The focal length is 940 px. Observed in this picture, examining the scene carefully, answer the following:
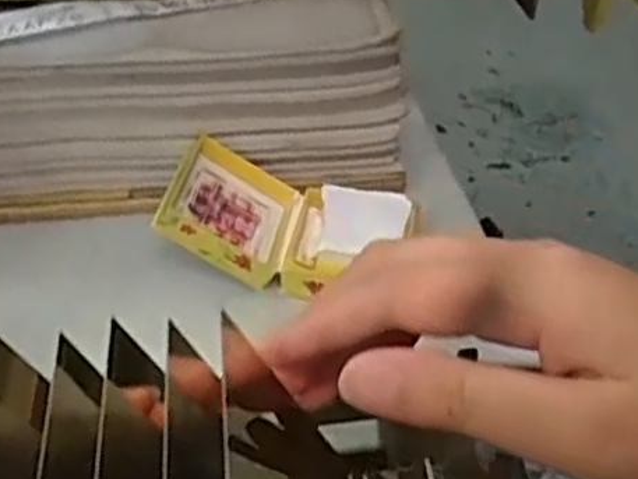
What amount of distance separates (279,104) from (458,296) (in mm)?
194

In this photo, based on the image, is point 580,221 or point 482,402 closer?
point 482,402

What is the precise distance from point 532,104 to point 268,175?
1421 mm

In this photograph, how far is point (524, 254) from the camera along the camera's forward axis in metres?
0.25

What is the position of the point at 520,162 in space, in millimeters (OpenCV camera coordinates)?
(340, -130, 1609)

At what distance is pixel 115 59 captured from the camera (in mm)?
393

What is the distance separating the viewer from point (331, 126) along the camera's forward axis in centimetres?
42.9

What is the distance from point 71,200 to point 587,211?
1.22 metres

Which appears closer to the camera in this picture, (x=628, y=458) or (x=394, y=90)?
(x=628, y=458)

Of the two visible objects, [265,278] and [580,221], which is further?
[580,221]

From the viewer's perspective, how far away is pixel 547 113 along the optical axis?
1770mm

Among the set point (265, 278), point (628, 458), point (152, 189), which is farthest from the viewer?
point (152, 189)

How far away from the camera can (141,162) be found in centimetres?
42.9

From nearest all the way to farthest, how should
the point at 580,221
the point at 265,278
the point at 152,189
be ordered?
1. the point at 265,278
2. the point at 152,189
3. the point at 580,221

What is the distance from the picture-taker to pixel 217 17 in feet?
1.36

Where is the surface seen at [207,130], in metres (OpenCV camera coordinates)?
(-0.050, -0.049, 0.425)

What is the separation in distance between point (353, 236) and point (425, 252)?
14.9 centimetres

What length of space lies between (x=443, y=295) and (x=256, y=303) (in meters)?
0.16

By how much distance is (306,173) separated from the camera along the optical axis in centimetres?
44.8

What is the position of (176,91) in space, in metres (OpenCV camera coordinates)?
(-0.062, -0.064, 0.408)

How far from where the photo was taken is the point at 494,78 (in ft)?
5.66

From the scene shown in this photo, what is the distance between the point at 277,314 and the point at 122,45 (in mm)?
130

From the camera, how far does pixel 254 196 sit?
1.404ft
